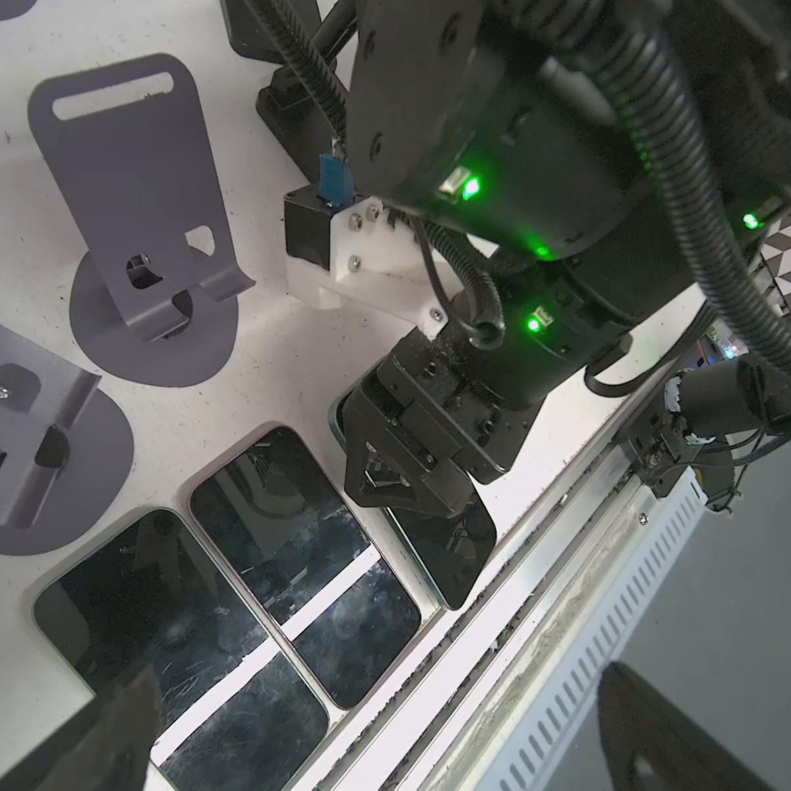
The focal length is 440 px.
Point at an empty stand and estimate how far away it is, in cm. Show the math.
Location: (140, 226)
Edges: (107, 65), (182, 387)
Apparent size = √((182 - 107)² + (387 - 65)²) = 331 px
True size ≈ 14.1 cm
Distance from the camera = focal length · true size / apparent size = 440 · 14.1 / 331 = 18.7 cm
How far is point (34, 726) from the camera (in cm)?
19.5
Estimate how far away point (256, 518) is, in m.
0.25
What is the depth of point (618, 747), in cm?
7.9
